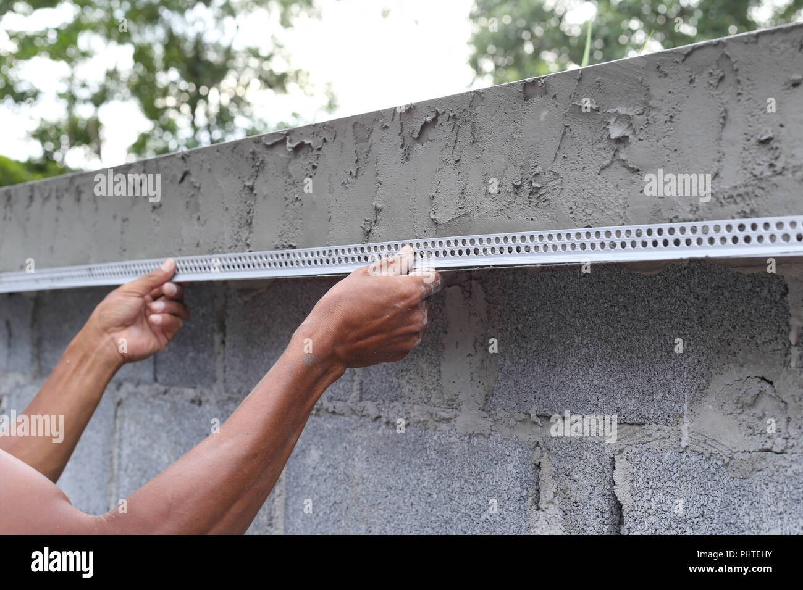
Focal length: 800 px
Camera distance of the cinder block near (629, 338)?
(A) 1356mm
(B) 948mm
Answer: B
